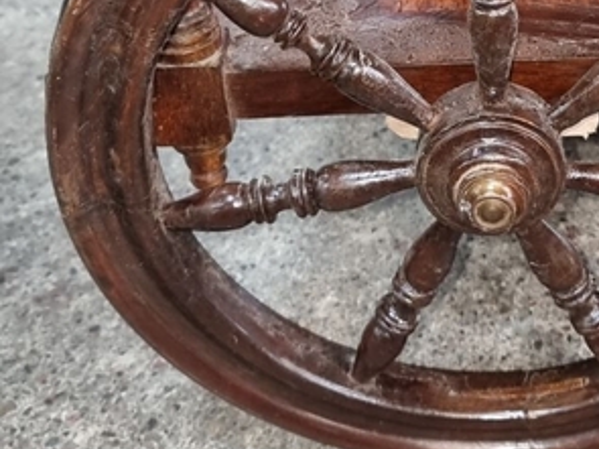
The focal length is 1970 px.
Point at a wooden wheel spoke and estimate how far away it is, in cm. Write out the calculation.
Position in the image: (291, 196)
Opposite edges: (163, 218), (415, 173)
Size in the image = √((415 - 163)² + (218 - 173)²) = 256 px
Real size ≈ 10.3 cm
Distance from the camera = focal length × real size / size in the image = 1970 × 10.3 / 256 = 79.3 cm
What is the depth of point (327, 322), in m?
0.98
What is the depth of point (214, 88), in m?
0.80
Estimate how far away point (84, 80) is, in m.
0.74
